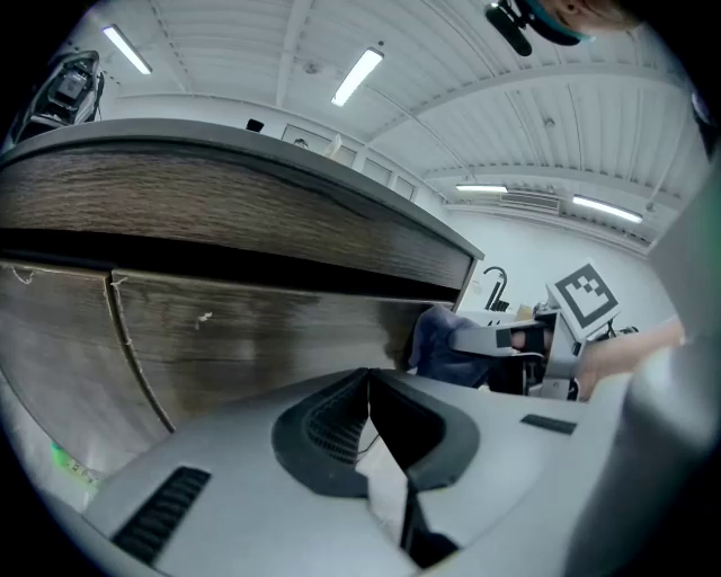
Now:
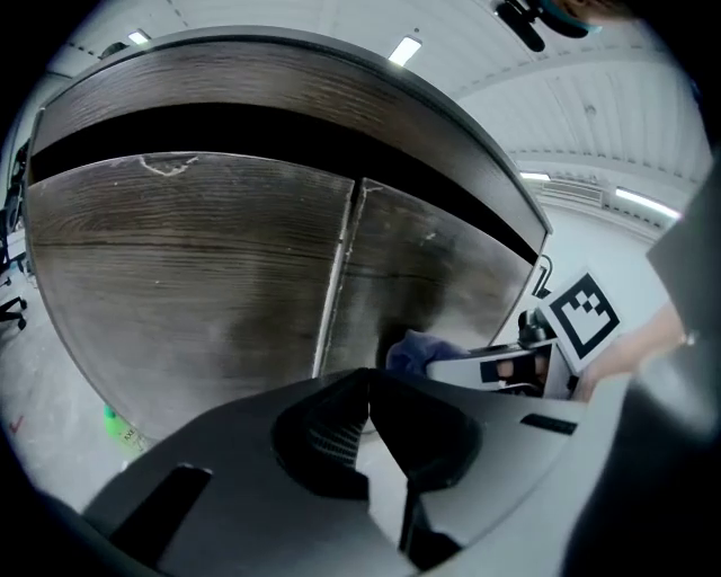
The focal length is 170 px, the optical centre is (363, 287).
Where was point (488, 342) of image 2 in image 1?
hidden
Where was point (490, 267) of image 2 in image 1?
[353, 329]
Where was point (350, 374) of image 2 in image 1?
on the gripper
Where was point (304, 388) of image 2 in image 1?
on the gripper
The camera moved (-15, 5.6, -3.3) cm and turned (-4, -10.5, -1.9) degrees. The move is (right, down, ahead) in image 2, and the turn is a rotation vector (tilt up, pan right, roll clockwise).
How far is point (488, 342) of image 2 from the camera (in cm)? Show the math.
Same point in image 1: hidden, so can't triangulate
Depth ~ 31.3 cm
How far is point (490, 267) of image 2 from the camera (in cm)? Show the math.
Same point in image 1: (353, 329)
Lens distortion: too large to triangulate
Depth ~ 19.5 cm
